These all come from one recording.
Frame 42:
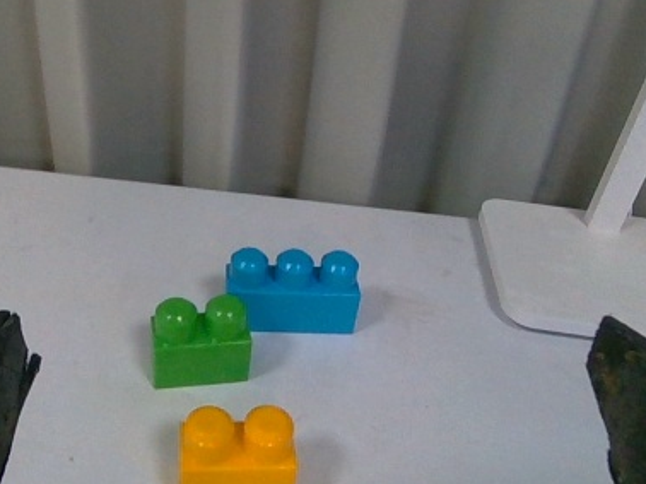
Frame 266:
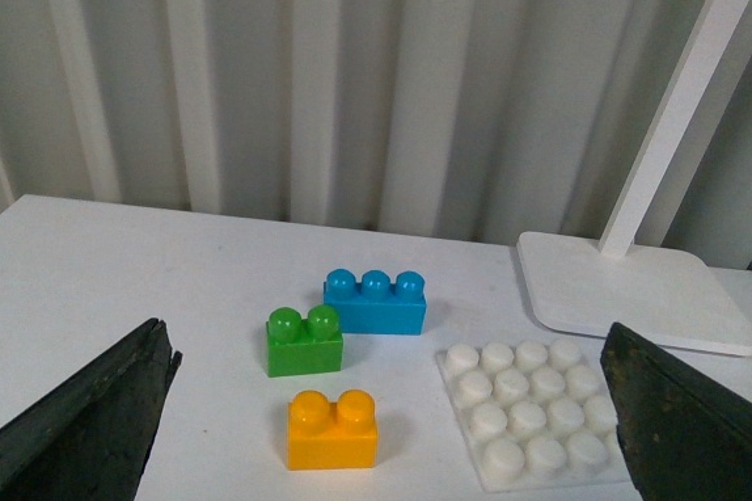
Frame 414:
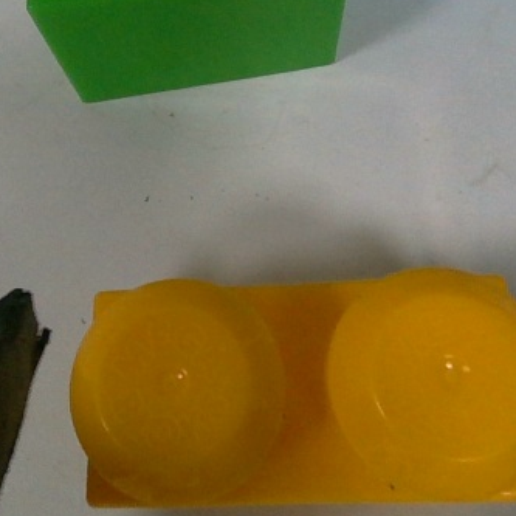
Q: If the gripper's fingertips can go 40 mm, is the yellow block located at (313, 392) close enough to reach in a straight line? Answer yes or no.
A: yes
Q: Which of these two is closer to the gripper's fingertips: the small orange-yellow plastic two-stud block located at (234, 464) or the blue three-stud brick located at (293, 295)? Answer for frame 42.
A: the small orange-yellow plastic two-stud block
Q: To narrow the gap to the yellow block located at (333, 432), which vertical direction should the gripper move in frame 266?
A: down
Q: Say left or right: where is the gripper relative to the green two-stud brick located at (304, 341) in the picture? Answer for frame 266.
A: right
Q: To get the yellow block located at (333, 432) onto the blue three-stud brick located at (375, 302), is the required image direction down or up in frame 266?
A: up
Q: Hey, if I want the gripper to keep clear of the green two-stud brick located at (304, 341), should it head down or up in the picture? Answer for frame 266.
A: up
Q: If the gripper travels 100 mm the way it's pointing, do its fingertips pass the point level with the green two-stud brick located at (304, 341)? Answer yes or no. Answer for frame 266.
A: no
